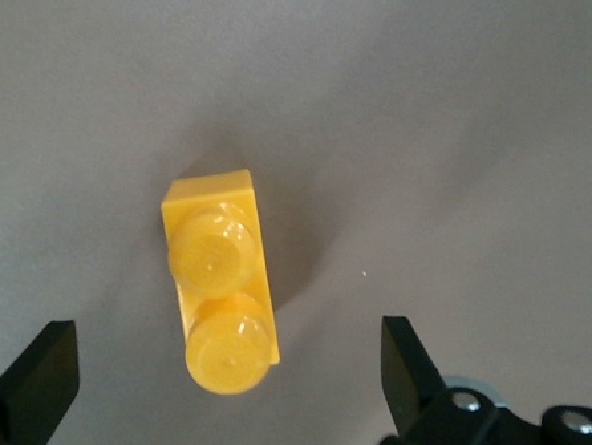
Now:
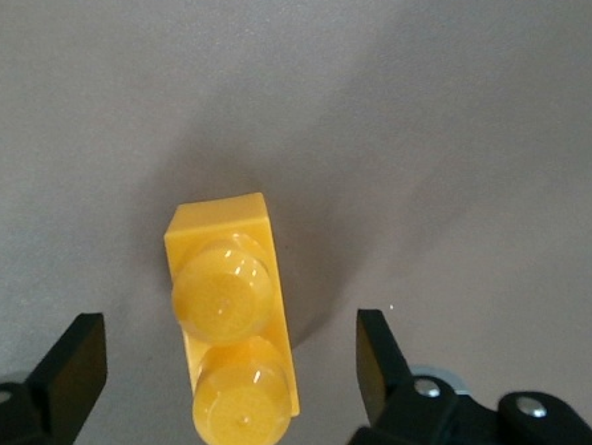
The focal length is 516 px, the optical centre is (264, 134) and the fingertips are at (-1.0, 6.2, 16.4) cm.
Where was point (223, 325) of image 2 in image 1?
[212, 279]
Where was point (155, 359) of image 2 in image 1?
[152, 318]
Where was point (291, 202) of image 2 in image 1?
[274, 179]
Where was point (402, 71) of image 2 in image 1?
[377, 61]
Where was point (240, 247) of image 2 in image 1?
[228, 214]
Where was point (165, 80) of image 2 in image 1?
[161, 67]
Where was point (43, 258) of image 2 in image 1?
[50, 227]
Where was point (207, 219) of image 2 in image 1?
[199, 191]
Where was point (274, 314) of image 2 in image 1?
[256, 272]
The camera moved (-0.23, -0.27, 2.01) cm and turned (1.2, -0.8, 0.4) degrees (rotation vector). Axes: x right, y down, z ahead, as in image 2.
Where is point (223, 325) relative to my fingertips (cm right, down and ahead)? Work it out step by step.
Match in image 1: (212, 279)
Lens distortion: small
Without the rotation = (212, 279) rotated by (-1.2, 0.8, -0.4) degrees = (220, 291)
Shift in y = 291 - 325 = -34 px
Pixels from centre = 291 - 134 = 157 px
Depth = (focal length * move down - pixels from centre * move ahead) / shift = (516 * (-0.27) - 157 * 2.01) / (-34) = (-139.32 - 315.57) / (-34) = -454.89 / (-34) = 13.4 cm
Right of the camera = (x - centre x) * depth / focal length = (223 - 264) * 13.4 / 516 = -1.1 cm
Down from the camera = (y - centre y) * depth / focal length = (325 - 134) * 13.4 / 516 = 5.0 cm
From the fingertips = (right, down, depth) - fingertips = (-1.1, 5.0, 13.4) - (-1.0, 6.2, 16.4) = (-0.1, -1.2, -3.0) cm
Would closing now pinch that exact spot? maybe
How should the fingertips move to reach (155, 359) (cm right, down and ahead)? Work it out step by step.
Match in image 1: (152, 318)
Lens distortion: small
Without the rotation = (152, 318) rotated by (-1.2, 0.8, -0.4) degrees = (160, 330)
Shift in y = 330 - 359 = -29 px
Pixels from centre = 330 - 134 = 196 px
Depth = (focal length * move down - pixels from centre * move ahead) / shift = (516 * (-0.27) - 196 * 2.01) / (-29) = (-139.32 - 393.96) / (-29) = -533.28 / (-29) = 18.4 cm
Right of the camera = (x - centre x) * depth / focal length = (155 - 264) * 18.4 / 516 = -3.9 cm
Down from the camera = (y - centre y) * depth / focal length = (359 - 134) * 18.4 / 516 = 8.0 cm
From the fingertips = (right, down, depth) - fingertips = (-3.9, 8.0, 18.4) - (-1.0, 6.2, 16.4) = (-2.9, 1.8, 2.0) cm
Would closing now pinch that exact spot? no
